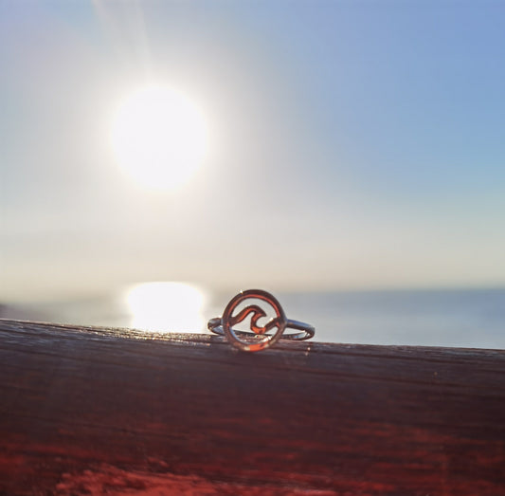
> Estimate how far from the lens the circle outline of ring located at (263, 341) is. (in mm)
Around 90 millimetres.
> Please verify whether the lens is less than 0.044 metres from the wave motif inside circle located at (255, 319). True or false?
False.
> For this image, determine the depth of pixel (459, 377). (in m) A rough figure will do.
Estimated at 0.08 metres.
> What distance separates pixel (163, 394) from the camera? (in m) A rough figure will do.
Looks like 0.07 metres.
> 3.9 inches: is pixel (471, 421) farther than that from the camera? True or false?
False.
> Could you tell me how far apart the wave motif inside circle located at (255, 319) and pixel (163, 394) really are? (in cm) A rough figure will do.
approx 4 centimetres
